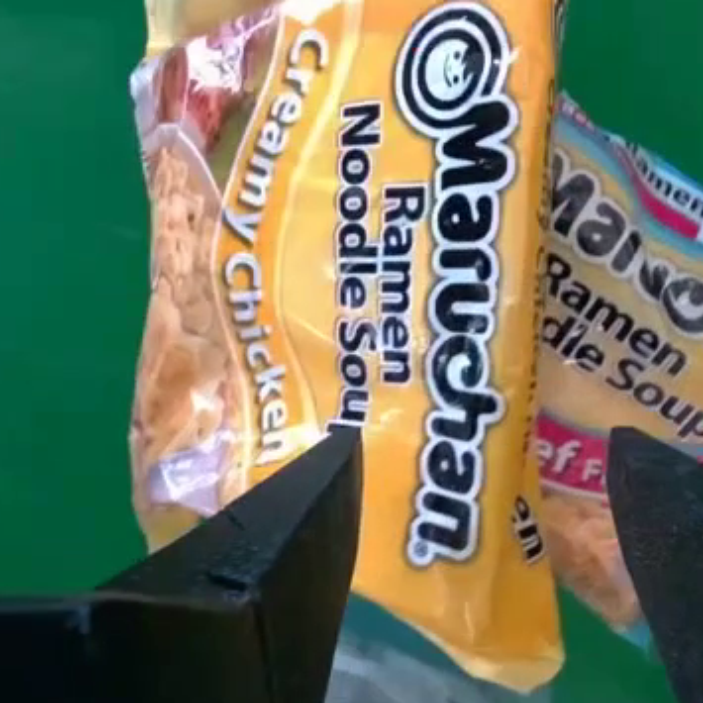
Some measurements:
the yellow Creamy Chicken packet seen at [345, 298] L-R distance from jaws	3 centimetres to the left
